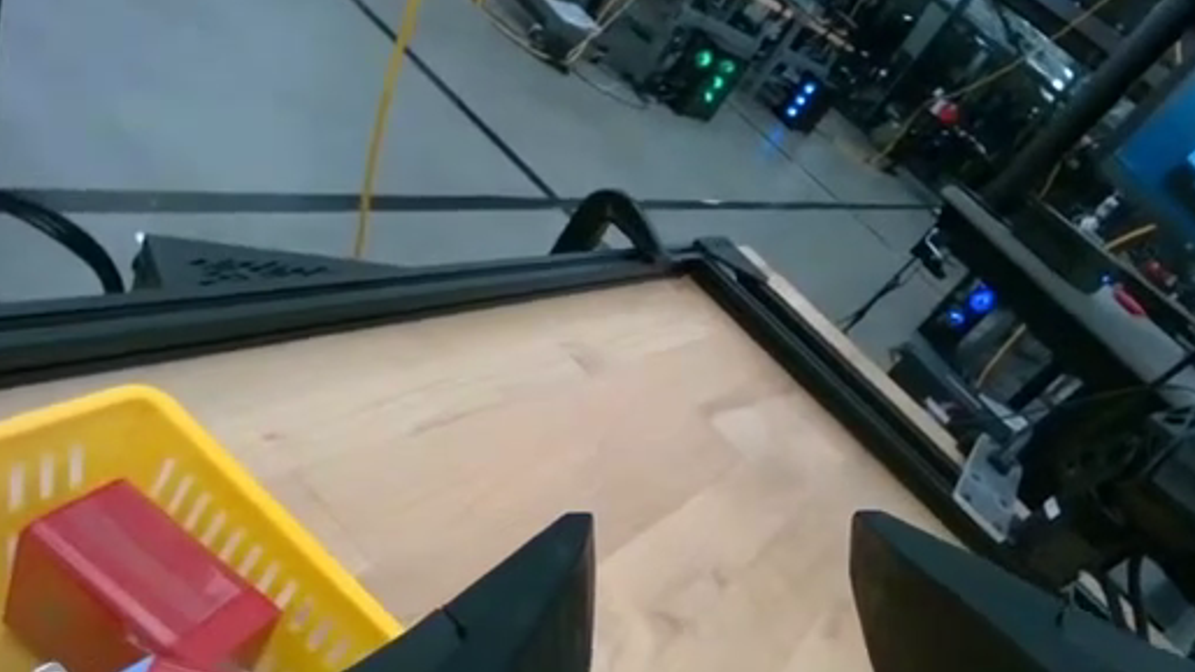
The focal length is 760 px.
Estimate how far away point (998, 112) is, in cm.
553.0
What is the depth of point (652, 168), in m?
3.54
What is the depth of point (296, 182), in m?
1.89
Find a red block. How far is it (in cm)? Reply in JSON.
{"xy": [124, 594], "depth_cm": 17.7}
